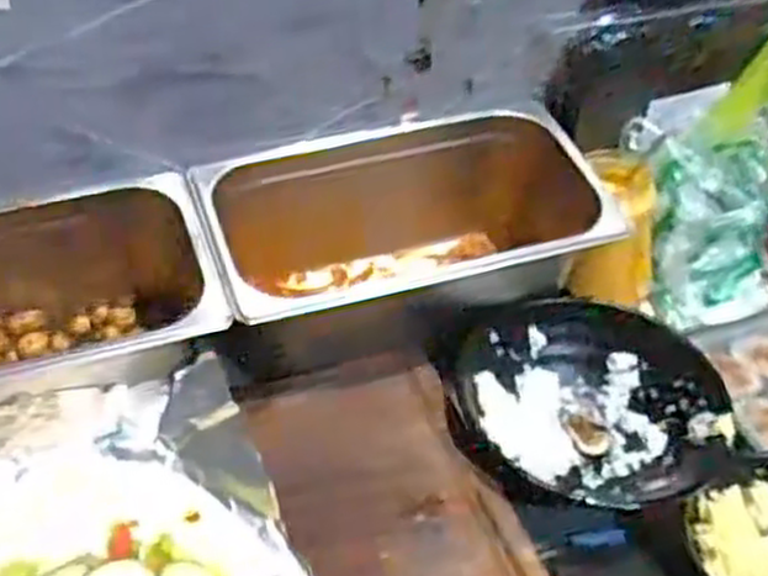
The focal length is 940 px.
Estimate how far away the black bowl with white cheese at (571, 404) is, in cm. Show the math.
Edges: (446, 404), (732, 404)
Actual span: about 22.5 cm
Span in pixels = 732 - 446 = 286 px
Distance from the camera = focal length * actual span / span in pixels = 940 * 22.5 / 286 = 74.0 cm
